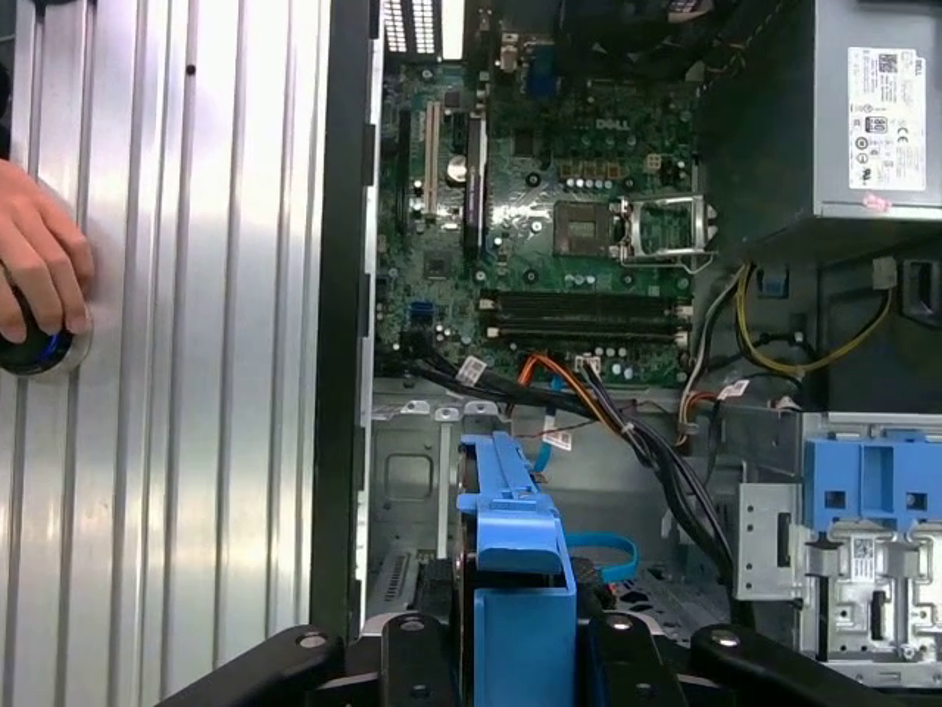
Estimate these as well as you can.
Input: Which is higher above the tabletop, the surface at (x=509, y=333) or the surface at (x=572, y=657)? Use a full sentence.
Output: Of the surface at (x=509, y=333) and the surface at (x=572, y=657), the surface at (x=572, y=657) is higher.
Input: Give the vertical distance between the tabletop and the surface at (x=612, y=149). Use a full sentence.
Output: The surface at (x=612, y=149) is 0.019 m above the tabletop.
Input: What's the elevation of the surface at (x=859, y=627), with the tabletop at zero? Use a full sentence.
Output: Relative to the tabletop, the height of the surface at (x=859, y=627) is 0.159 m.
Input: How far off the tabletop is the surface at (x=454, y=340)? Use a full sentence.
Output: Relative to the tabletop, the height of the surface at (x=454, y=340) is 0.019 m.
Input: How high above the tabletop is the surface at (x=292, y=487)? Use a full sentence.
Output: Relative to the tabletop, the height of the surface at (x=292, y=487) is 0.000 m.
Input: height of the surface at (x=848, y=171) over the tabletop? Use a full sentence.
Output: Measured up from the tabletop, the surface at (x=848, y=171) is at 0.161 m.
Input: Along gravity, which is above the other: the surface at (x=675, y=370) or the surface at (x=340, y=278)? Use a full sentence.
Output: The one that's higher is the surface at (x=340, y=278).
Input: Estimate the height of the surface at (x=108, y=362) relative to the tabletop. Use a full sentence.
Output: The surface at (x=108, y=362) is 0.000 m above the tabletop.
